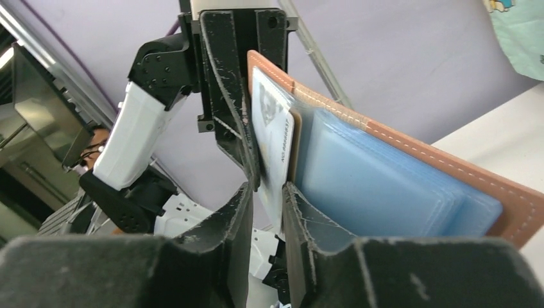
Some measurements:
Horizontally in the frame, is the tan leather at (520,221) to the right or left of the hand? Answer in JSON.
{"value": "right"}
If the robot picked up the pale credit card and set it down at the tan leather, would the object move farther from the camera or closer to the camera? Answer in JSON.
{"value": "closer"}
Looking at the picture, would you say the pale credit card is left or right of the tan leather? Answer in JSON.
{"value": "left"}
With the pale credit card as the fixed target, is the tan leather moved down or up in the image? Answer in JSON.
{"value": "up"}
